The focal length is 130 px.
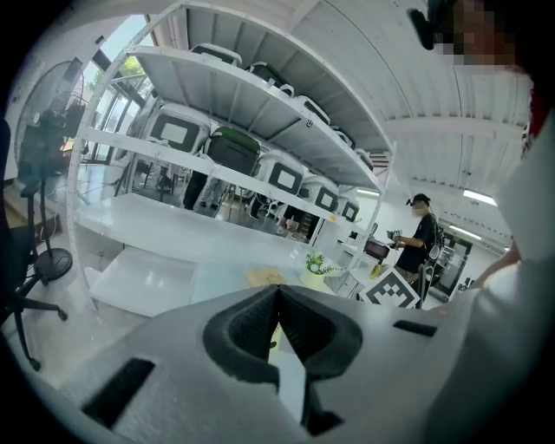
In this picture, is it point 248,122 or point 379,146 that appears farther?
point 379,146

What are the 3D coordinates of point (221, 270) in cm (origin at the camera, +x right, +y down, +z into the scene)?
(-22.3, 20.0, 48.7)

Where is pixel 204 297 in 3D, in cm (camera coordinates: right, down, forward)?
(-21.3, 22.8, 32.3)

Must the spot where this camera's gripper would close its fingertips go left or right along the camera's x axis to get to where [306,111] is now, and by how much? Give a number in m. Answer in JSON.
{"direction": "right", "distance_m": 0.133}

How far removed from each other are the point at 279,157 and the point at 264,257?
23.63 inches

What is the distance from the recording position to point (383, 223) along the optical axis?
393.1 centimetres

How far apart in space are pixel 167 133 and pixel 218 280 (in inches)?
27.45

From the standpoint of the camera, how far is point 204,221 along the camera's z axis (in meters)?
0.916

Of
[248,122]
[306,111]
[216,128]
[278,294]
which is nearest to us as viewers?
[278,294]

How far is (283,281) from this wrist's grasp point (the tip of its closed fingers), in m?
0.427

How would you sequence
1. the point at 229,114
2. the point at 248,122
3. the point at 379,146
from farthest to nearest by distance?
the point at 379,146, the point at 248,122, the point at 229,114

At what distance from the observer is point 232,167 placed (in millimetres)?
655

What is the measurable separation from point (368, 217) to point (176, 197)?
6.135 metres

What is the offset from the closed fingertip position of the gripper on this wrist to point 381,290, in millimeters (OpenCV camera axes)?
(138, 44, 29)

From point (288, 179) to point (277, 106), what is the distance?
0.421 m

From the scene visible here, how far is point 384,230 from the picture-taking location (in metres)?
3.860

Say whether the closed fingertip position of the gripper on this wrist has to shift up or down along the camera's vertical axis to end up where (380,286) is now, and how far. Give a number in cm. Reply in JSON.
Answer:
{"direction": "down", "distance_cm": 3.9}

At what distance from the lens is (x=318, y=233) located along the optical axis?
5.329ft

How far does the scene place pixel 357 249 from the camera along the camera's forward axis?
111.0 cm

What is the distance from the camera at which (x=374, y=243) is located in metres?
1.596

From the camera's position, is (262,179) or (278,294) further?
(262,179)

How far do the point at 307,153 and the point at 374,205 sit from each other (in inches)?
187.78

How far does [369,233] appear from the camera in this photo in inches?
41.49

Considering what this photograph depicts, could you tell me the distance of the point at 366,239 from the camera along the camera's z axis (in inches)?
42.07

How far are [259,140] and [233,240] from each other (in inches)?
33.69

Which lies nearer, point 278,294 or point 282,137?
point 278,294

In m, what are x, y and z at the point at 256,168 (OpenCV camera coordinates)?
(-0.121, -0.309, 0.737)
